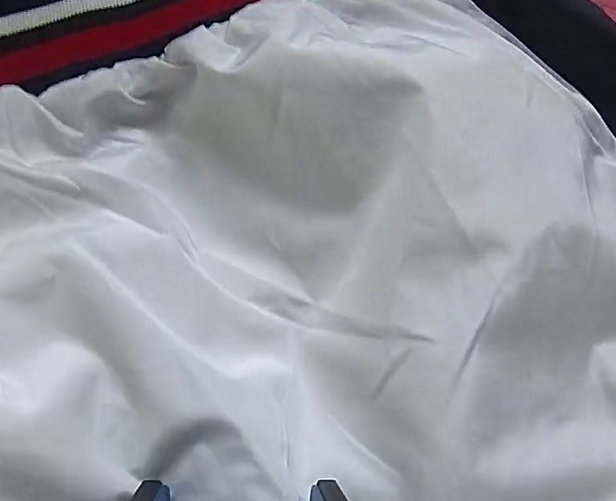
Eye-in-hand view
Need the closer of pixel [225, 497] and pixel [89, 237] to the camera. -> pixel [225, 497]
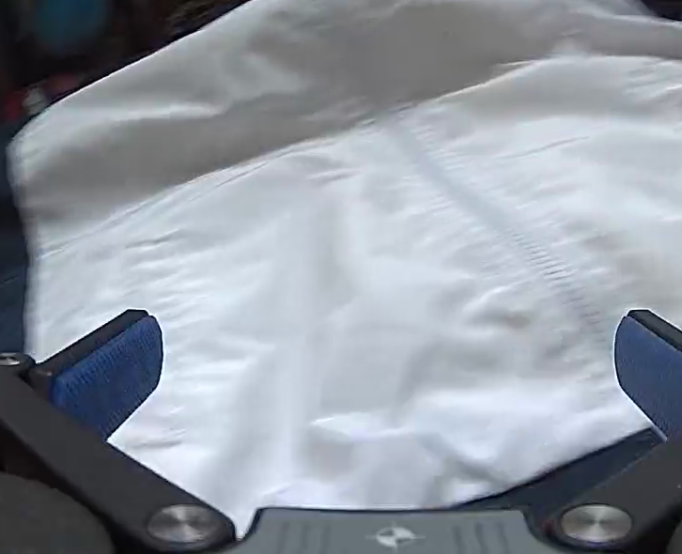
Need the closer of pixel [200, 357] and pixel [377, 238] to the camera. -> pixel [200, 357]
